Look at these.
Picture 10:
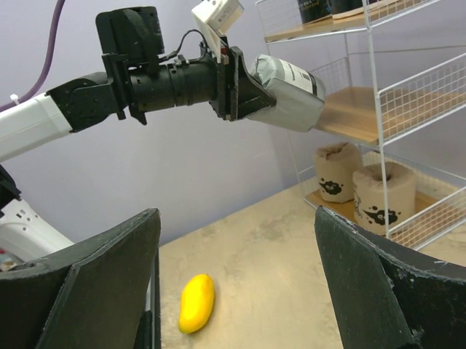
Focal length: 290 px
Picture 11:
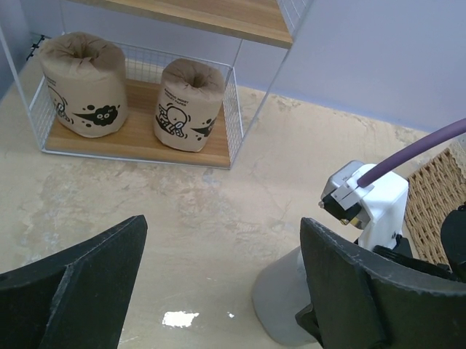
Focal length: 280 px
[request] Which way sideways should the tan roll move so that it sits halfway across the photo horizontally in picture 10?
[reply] left
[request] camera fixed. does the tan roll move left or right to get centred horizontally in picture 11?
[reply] right
